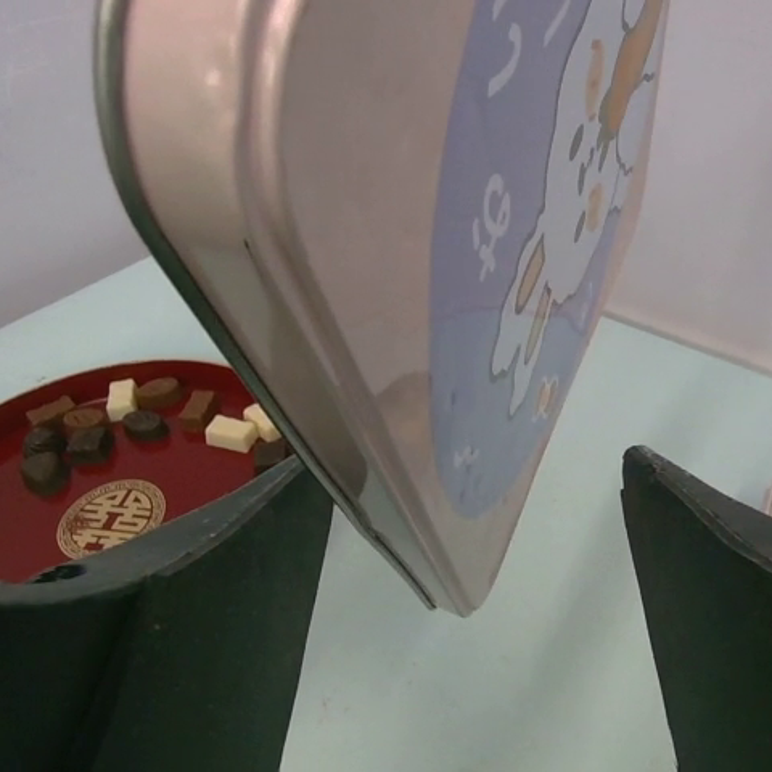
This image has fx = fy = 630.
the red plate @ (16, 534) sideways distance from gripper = left by 31.9 cm
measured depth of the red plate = 43.0 cm
